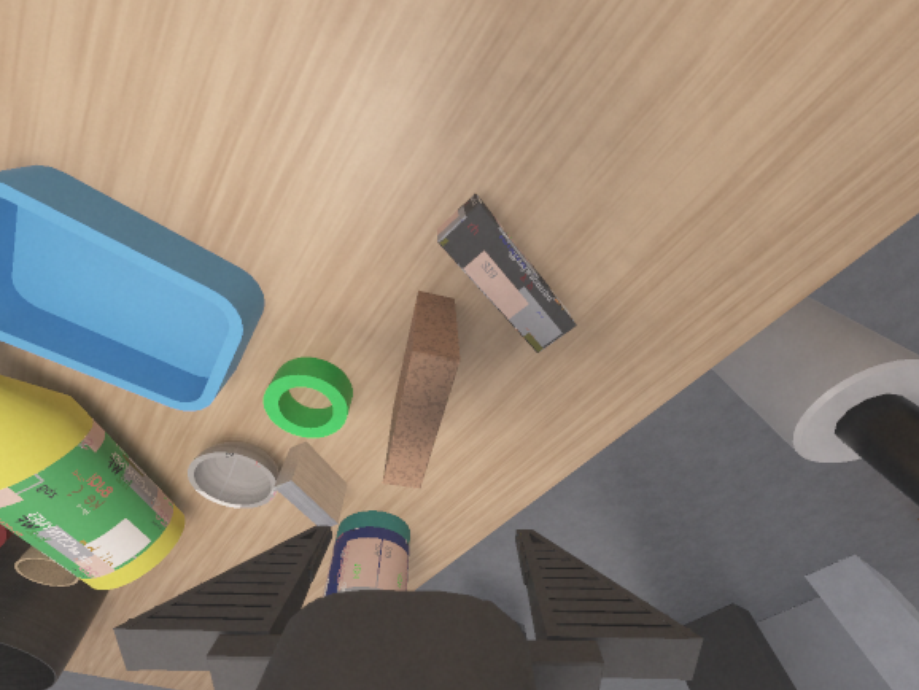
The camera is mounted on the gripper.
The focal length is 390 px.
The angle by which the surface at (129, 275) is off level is 0°.
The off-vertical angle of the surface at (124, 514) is 20°.
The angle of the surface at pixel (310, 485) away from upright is 1°.
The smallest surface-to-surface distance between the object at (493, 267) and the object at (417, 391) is 2 cm.
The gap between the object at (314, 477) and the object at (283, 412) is 2 cm.
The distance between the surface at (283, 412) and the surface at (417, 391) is 11 cm.
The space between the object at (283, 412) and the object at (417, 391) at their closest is 3 cm.
